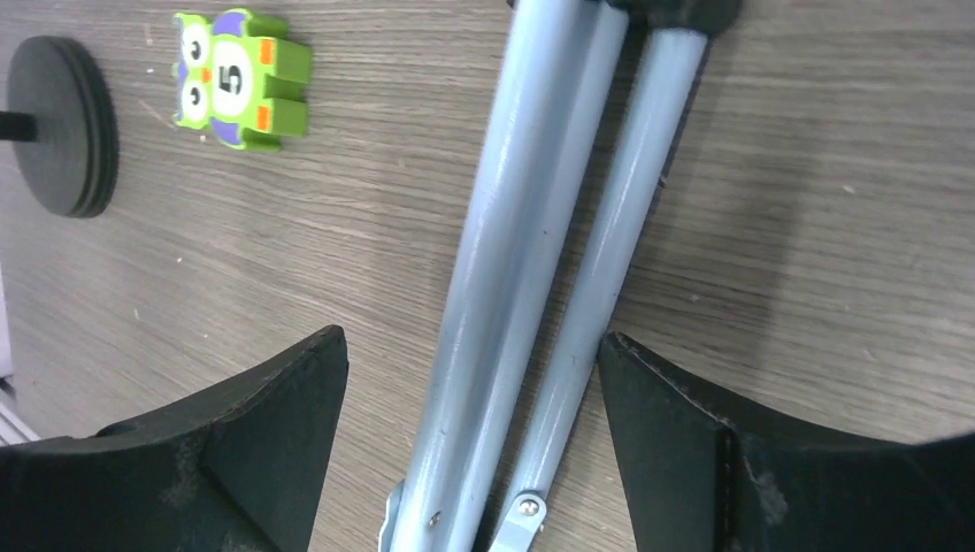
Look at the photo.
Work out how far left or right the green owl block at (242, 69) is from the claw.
9.3 cm left
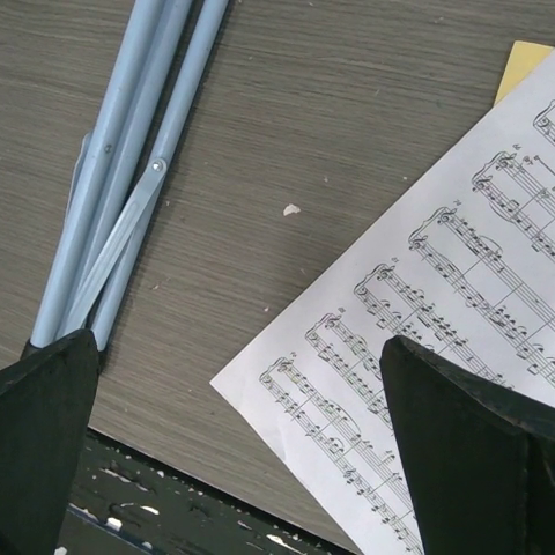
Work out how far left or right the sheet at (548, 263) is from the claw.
16.1 cm right
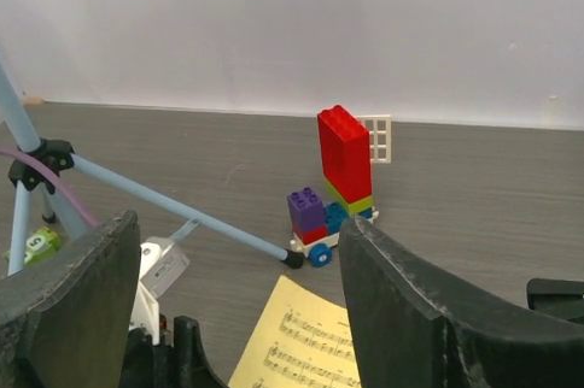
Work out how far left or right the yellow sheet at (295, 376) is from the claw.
5.1 cm right
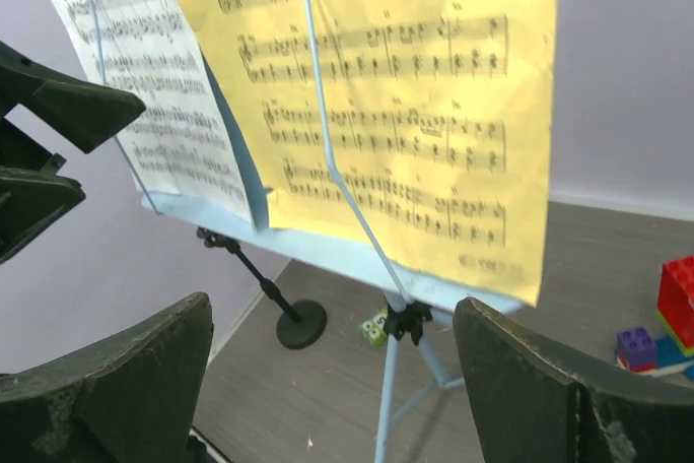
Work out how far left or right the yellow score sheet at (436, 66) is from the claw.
4.4 cm right
